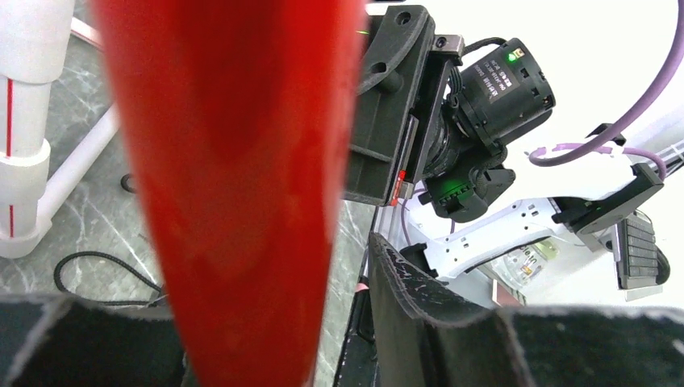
(1) Could you estimate how far pixel (639, 264) is from the camera? (Unit: metres)
Solution: Pixel (639, 264) sits about 0.693m away.
(2) How far away from the viewer does pixel (429, 189) sit? (Unit: metres)
Solution: Looks like 0.296m.
(3) Please tell me the depth of pixel (419, 76) as seen from the camera. (Unit: metres)
Solution: About 0.175m.
